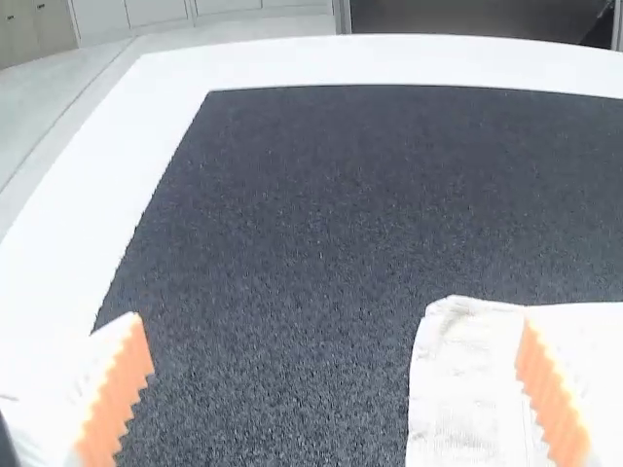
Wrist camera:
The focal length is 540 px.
The spot at pixel (39, 291) — depth?
[A] 5.5 in
[B] 33.6 in
[C] 18.4 in
[D] 10.1 in
[C]
The spot at pixel (276, 306) — depth?
[A] 17.1 in
[B] 7.9 in
[C] 3.7 in
[D] 36.8 in
[A]
The towel @ (458, 390) — depth?
[A] 14.3 in
[B] 4.7 in
[C] 8.2 in
[D] 24.7 in
[A]
The spot at pixel (108, 28) — depth?
[A] 137.2 in
[B] 31.6 in
[C] 65.8 in
[A]
The spot at pixel (574, 284) — depth?
[A] 30.3 in
[B] 5.4 in
[C] 17.0 in
[D] 9.6 in
[C]
The spot at pixel (444, 31) — depth?
[A] 23.4 in
[B] 50.5 in
[C] 5.0 in
[D] 10.8 in
[B]
How far away does the spot at pixel (289, 154) sit from the point where this was shot?
[A] 69.8 in
[B] 13.9 in
[C] 40.8 in
[D] 23.8 in
[D]
What's the z-distance of the spot at pixel (316, 67) from the camera?
[A] 20.9 in
[B] 32.1 in
[C] 8.9 in
[D] 13.6 in
[B]
